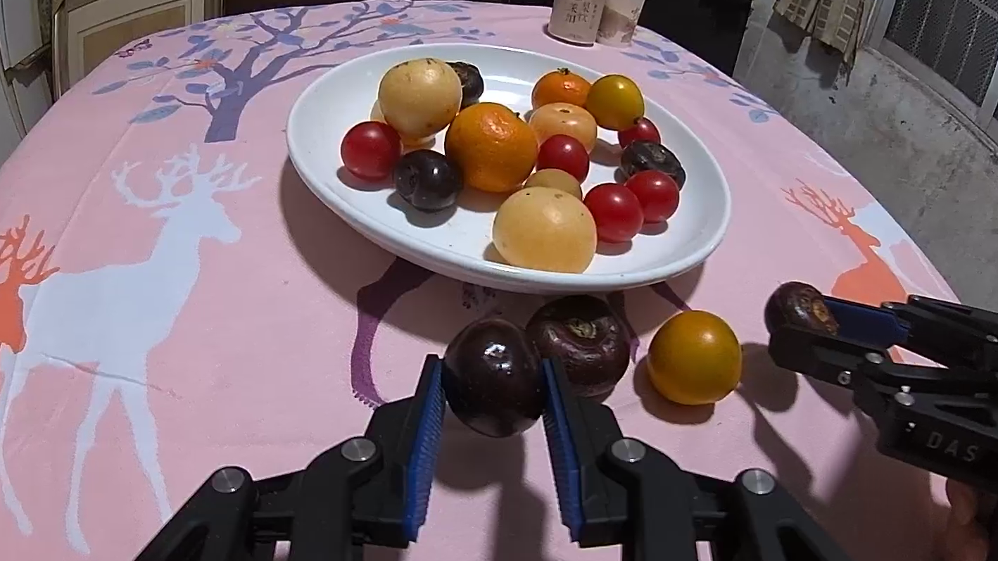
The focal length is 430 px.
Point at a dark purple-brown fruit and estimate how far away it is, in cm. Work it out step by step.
Location: (491, 365)
Edge pixels: (483, 320), (502, 436)
Apparent size = √((502 − 483)² + (436 − 320)²) = 118 px
Real size ≈ 3.2 cm
Distance from the camera = focal length × real size / apparent size = 430 × 3.2 / 118 = 11.7 cm
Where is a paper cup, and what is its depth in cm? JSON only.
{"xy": [624, 3], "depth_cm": 48.3}
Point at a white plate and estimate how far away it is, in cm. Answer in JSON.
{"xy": [699, 213], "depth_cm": 22.3}
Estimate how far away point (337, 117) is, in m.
0.243
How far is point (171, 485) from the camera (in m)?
0.101
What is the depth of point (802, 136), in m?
0.414
